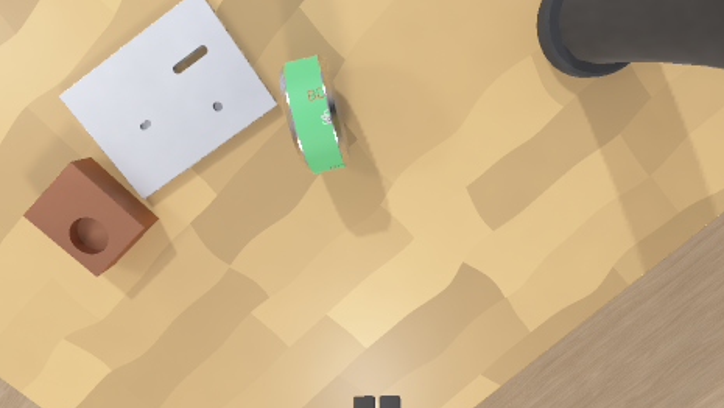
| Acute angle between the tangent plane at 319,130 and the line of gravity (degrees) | 78 |
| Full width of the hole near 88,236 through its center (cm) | 3 |
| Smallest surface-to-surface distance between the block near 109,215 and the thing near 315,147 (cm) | 15 |
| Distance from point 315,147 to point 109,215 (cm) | 19 |
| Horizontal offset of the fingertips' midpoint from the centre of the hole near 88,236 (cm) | 23 |
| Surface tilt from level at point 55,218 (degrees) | 0 |
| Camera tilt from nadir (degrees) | 12 |
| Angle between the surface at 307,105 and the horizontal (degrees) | 13 |
